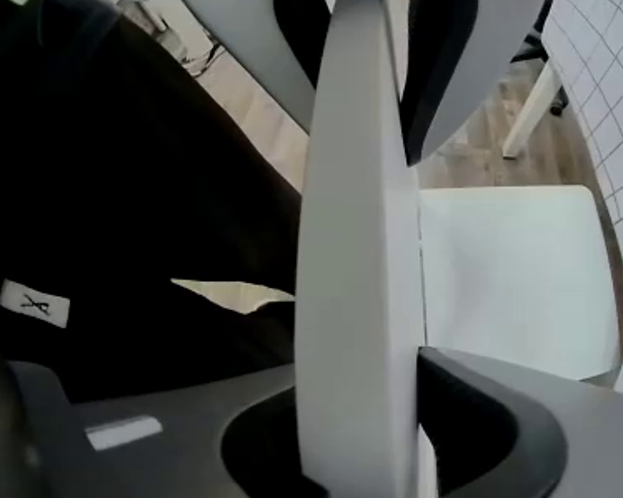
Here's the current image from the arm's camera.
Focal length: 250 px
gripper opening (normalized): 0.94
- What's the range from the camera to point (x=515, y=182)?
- 72.0 cm
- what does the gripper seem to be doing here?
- gripping a pale upright panel
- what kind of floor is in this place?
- it's a light brown floor that looks like wood planks.
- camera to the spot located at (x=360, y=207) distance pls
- 5.5 cm
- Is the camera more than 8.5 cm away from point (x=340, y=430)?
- no
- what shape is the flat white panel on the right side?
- roughly square with rounded corners
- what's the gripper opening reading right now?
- the gripper opening reads 0.94 on a normalized scale.
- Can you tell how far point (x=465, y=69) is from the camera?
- 5.4 cm
